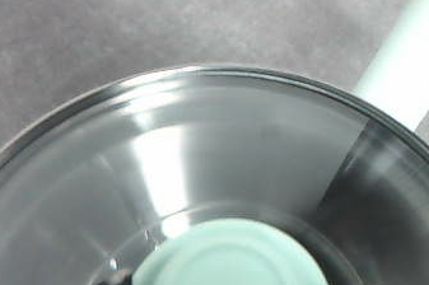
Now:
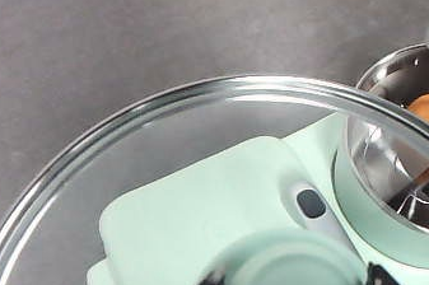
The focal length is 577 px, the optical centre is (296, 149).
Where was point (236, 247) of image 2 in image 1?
moved
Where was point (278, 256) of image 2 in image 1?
moved
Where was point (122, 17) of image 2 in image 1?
out of view
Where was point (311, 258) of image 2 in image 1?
moved
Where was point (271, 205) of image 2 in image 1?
out of view
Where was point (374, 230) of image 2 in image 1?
out of view
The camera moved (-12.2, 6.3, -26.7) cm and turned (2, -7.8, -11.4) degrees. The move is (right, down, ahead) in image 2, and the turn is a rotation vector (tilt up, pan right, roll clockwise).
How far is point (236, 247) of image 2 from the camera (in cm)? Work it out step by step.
In image 1: it moved, so can't triangulate
Depth by eye ≈ 12.3 cm
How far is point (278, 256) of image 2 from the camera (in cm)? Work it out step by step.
In image 1: it moved, so can't triangulate
Depth by eye ≈ 11.4 cm
